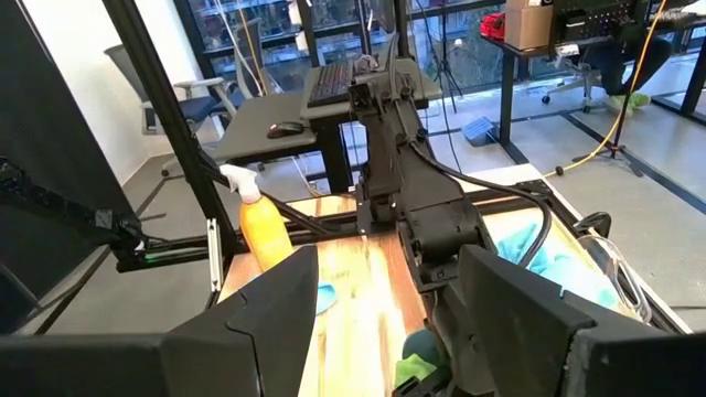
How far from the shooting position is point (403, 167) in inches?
15.03

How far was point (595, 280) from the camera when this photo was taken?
1.561 feet

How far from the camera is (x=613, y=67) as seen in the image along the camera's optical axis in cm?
269.7

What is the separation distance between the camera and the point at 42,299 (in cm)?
206.1

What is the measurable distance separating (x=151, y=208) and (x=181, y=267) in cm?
103.6

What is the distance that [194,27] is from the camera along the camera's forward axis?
3382mm

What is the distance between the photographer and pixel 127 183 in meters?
3.38

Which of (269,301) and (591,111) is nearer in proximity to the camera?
(269,301)

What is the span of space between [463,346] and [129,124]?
147.94 inches

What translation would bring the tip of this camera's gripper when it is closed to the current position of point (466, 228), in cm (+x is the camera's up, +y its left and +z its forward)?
(-1.0, -8.8, 22.5)

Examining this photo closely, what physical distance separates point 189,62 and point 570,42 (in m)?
3.27

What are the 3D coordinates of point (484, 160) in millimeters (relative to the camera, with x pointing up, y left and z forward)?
(283, -933, 2673)

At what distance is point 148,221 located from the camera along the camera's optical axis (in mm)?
2787

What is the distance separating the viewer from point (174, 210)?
9.429ft

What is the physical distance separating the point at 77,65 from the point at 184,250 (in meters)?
2.75

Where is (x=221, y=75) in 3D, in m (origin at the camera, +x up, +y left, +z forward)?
(1.251, 1.416, 3.620)

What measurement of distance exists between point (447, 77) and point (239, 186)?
11.406 feet

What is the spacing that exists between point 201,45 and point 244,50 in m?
0.97

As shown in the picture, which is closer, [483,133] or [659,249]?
[659,249]

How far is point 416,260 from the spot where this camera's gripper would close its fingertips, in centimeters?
24.0

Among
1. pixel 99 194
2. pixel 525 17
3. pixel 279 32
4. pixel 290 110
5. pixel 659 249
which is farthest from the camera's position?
pixel 279 32

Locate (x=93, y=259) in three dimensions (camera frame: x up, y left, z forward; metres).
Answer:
(-0.415, 1.805, 2.389)

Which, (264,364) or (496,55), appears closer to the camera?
(264,364)

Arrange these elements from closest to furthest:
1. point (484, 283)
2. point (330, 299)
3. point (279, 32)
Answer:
1. point (484, 283)
2. point (330, 299)
3. point (279, 32)

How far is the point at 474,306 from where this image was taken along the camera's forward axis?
3.71 inches

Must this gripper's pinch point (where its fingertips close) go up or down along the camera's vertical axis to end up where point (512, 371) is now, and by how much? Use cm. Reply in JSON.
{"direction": "down", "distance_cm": 1.9}

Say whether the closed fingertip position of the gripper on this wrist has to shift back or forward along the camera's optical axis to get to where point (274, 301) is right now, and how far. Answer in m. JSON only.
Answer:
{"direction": "back", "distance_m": 0.041}
